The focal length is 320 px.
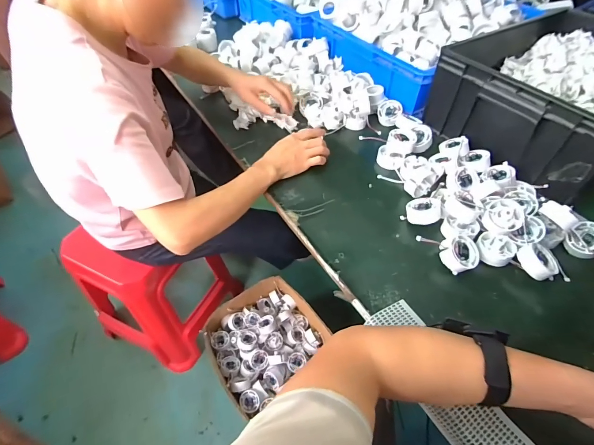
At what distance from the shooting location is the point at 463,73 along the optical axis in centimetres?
60.9

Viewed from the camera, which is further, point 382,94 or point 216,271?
point 216,271

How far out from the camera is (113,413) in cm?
104.6

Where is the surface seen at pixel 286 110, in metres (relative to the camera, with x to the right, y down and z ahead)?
(-0.022, -0.237, 0.685)

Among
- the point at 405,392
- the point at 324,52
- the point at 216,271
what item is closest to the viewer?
the point at 405,392

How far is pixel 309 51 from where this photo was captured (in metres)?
0.89

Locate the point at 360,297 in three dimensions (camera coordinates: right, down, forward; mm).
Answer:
(92, 110, 466)

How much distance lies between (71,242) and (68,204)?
0.917 feet

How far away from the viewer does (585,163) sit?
52.0 centimetres

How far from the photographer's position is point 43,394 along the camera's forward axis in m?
1.08

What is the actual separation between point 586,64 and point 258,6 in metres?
0.90

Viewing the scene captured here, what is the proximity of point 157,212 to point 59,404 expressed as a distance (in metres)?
1.01

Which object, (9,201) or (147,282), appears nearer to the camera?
(147,282)

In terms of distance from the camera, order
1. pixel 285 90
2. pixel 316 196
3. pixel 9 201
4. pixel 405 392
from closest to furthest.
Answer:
pixel 405 392 < pixel 316 196 < pixel 285 90 < pixel 9 201

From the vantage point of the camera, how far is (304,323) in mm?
1043

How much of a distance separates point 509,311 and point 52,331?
5.361 feet

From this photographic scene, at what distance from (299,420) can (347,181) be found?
46.2cm

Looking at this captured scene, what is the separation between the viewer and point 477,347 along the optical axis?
33.1 centimetres

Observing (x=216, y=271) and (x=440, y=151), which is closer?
(x=440, y=151)

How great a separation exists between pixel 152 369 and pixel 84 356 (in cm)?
26.2

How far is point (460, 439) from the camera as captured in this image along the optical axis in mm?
359

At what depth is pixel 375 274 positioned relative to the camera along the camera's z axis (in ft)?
1.64

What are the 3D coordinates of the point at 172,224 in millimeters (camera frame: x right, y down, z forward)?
(-186, 4, 486)
